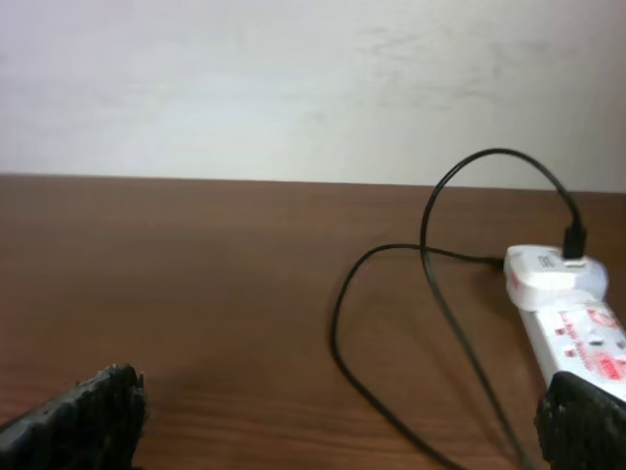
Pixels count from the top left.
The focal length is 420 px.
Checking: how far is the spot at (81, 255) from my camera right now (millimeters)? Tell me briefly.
Measured from the camera, the spot at (81, 255) is 484 mm away.
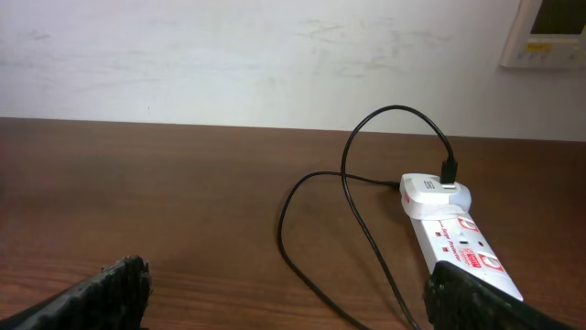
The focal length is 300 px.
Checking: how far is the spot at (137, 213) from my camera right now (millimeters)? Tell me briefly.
Measured from the camera, the spot at (137, 213) is 387 mm away.
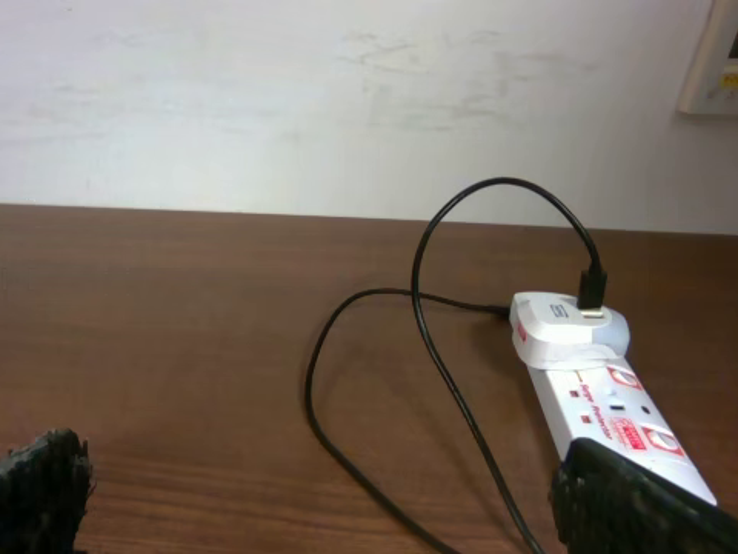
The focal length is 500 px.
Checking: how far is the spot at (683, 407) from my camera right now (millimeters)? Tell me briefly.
Measured from the camera, the spot at (683, 407) is 367 mm away.
